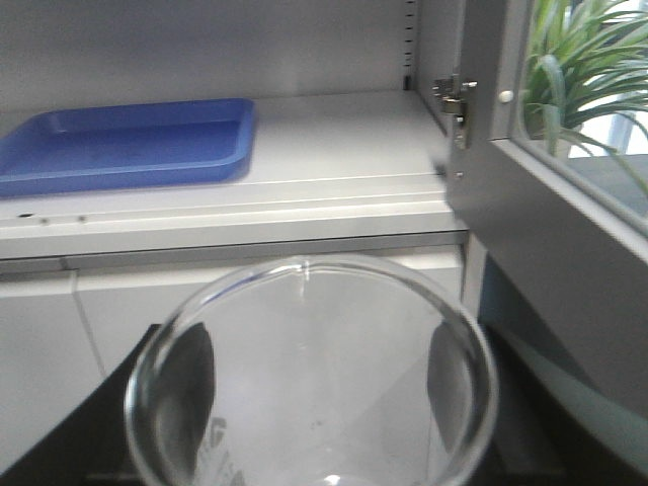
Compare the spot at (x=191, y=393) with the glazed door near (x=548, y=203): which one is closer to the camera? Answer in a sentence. The spot at (x=191, y=393) is closest.
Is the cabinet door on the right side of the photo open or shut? Open
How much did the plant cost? Can't tell from the photo
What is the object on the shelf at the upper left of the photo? It is a blue tray.
